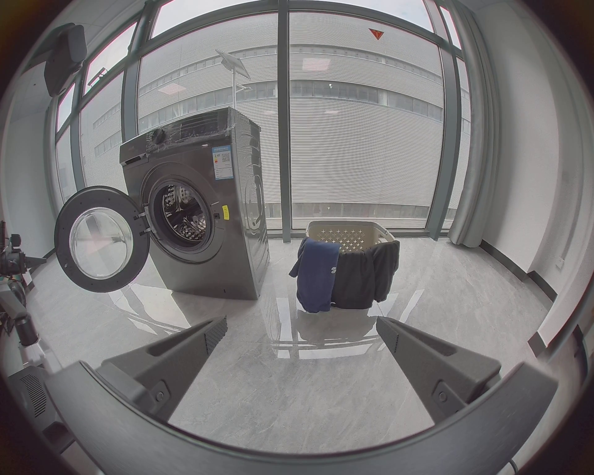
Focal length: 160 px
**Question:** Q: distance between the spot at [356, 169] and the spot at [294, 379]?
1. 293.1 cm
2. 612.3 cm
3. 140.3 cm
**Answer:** 3

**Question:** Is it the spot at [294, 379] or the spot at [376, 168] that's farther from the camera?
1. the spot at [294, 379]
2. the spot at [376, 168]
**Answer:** 2

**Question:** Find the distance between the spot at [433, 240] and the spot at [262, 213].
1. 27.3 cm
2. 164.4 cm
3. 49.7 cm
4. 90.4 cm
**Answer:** 2

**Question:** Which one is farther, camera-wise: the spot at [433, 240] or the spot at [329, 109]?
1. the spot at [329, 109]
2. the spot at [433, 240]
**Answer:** 2

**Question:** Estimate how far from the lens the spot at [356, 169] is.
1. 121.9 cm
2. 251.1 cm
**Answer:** 1

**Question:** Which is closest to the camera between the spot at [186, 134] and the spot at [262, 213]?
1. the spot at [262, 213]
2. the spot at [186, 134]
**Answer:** 2

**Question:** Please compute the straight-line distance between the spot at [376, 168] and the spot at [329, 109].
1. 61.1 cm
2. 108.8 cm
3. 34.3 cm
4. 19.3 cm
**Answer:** 1

